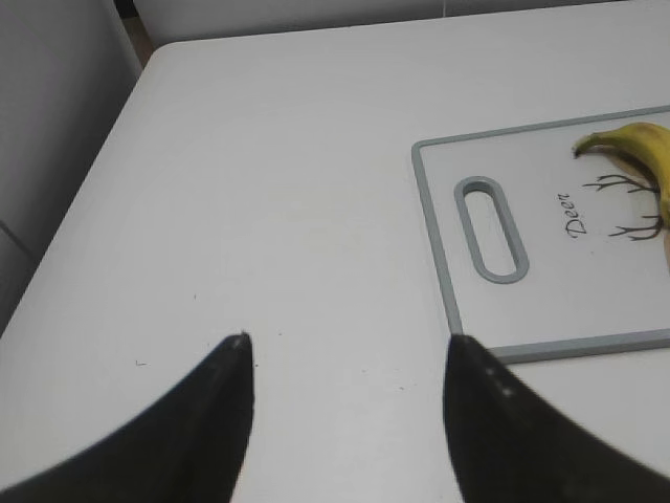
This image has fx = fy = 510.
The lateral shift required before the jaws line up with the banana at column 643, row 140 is 24.2 cm to the right.
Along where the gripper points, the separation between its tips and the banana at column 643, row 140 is 32.0 cm.
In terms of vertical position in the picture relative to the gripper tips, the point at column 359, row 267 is further up.
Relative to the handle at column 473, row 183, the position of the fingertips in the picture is lower.
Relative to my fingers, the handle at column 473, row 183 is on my right.
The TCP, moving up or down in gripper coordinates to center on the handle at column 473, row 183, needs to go 4.2 cm down.
